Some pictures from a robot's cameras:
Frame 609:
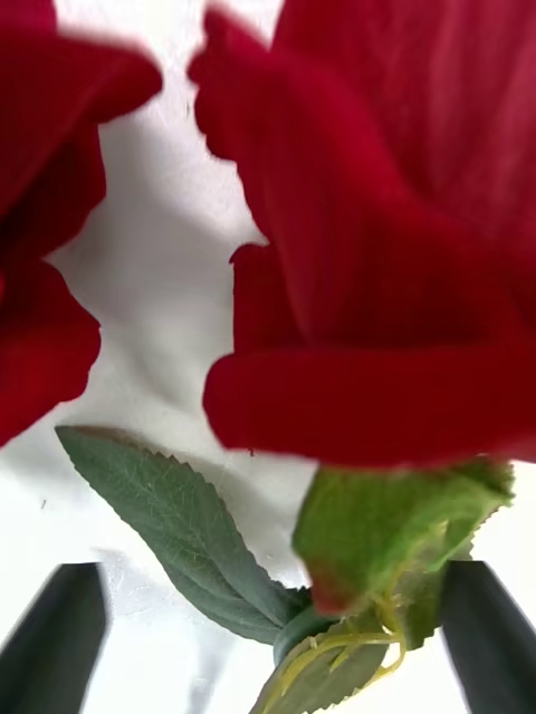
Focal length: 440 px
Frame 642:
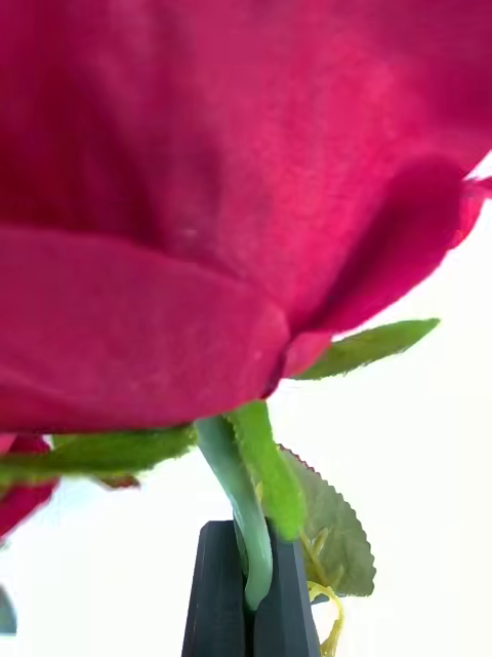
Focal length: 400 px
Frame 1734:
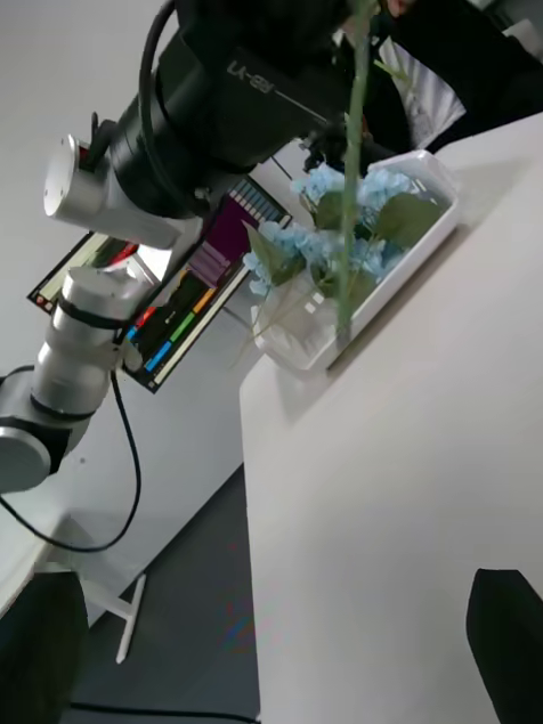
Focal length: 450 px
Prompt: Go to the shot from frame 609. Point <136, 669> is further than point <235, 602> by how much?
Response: about 2.2 centimeters

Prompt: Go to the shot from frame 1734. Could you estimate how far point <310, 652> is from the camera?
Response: about 37.2 centimeters

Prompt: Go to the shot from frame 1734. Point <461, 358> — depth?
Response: about 46.0 centimeters

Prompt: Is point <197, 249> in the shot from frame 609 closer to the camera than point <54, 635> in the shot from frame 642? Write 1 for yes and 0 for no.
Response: 1

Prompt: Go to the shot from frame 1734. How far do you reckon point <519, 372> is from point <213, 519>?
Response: about 250.0 centimeters

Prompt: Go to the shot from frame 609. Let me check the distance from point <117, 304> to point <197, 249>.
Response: about 1.8 centimeters

